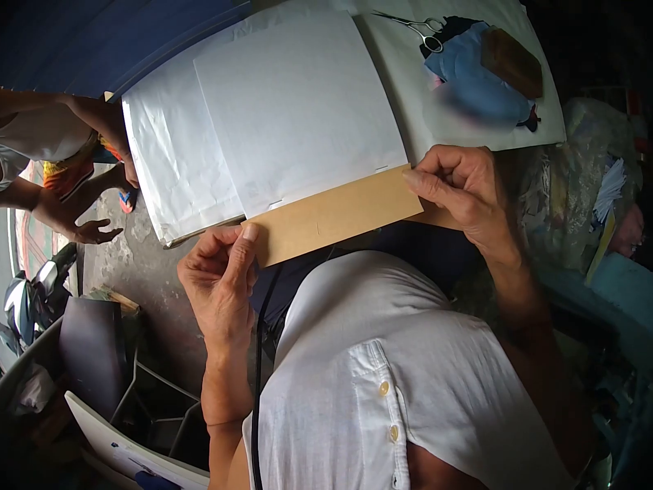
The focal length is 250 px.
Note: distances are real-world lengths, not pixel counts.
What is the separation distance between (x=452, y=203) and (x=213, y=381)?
0.31 m

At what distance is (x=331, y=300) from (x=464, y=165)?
23.9 centimetres

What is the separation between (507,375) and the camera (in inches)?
5.96

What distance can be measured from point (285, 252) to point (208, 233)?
0.240ft

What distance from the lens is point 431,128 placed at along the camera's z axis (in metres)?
0.22

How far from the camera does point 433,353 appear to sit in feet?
0.62

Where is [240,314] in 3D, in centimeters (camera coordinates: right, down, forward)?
(-7.5, 6.1, 20.3)

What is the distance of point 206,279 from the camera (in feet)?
0.66

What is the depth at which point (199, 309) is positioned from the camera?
0.20 meters

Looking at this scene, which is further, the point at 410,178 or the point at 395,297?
the point at 395,297

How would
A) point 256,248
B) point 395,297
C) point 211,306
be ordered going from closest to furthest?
1. point 211,306
2. point 256,248
3. point 395,297

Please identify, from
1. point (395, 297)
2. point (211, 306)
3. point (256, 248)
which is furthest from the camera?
point (395, 297)

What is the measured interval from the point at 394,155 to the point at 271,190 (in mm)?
116

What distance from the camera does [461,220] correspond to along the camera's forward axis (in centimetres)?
18.0

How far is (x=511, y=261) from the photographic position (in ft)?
0.63

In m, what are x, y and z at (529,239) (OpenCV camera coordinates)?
(0.723, -0.021, 0.667)

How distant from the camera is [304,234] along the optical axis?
0.731 feet

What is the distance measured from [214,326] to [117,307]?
119.6 centimetres

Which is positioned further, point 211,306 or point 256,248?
point 256,248

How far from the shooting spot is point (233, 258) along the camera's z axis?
0.662ft

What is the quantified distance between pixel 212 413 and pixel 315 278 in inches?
10.86

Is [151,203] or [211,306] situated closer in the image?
[211,306]

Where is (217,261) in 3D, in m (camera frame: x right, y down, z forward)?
(-0.106, 0.016, 0.225)
